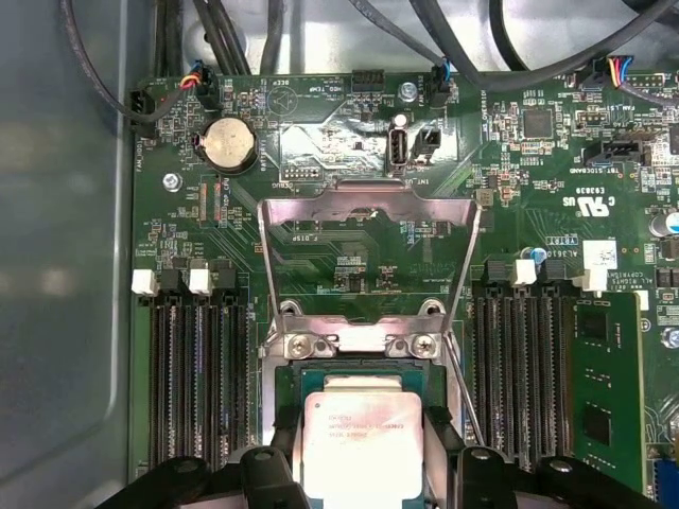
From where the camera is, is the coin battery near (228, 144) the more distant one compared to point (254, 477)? yes
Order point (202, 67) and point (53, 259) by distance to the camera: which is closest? point (53, 259)
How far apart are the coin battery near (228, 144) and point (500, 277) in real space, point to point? 11.3 centimeters
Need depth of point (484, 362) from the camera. 16.0 centimeters
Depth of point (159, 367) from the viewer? 16.1 centimeters
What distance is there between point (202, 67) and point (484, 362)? 15.3 centimeters
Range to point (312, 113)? 16.9 centimeters
